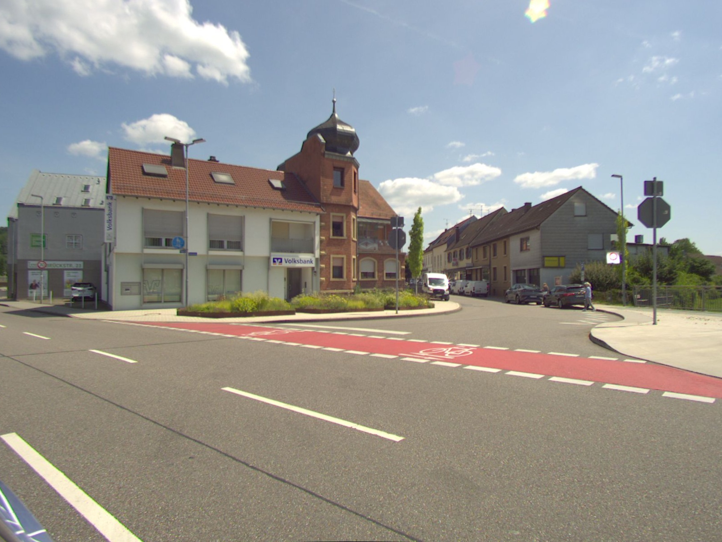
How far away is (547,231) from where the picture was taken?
3968 cm

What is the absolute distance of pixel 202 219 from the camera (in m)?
26.0

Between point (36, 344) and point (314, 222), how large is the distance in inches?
788

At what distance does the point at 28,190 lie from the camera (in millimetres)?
42266

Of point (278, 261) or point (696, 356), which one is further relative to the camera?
point (278, 261)

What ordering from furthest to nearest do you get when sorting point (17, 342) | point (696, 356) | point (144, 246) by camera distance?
point (144, 246) > point (17, 342) > point (696, 356)

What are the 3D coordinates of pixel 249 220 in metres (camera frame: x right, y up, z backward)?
(-6.85, 3.01, -27.53)

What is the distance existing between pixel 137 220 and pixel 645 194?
23.1 metres

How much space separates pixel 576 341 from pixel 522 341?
4.14ft

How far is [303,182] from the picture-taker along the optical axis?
3223cm

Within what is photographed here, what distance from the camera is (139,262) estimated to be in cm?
2445

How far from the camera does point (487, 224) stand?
62206 mm

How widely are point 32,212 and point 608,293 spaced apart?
162ft

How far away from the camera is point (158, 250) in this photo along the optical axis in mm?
24824

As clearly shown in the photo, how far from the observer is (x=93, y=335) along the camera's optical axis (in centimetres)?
1335

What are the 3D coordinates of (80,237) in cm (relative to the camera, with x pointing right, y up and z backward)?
(-2626, 305, -4197)

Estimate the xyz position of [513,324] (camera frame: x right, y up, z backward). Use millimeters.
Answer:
(5252, -1785, -15587)

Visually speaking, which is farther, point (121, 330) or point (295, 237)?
point (295, 237)

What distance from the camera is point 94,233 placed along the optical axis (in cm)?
4233

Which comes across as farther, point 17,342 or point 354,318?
point 354,318

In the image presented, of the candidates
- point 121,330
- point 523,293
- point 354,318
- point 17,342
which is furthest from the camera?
point 523,293

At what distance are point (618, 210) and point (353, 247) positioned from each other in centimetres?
1946

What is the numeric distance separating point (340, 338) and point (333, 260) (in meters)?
19.6
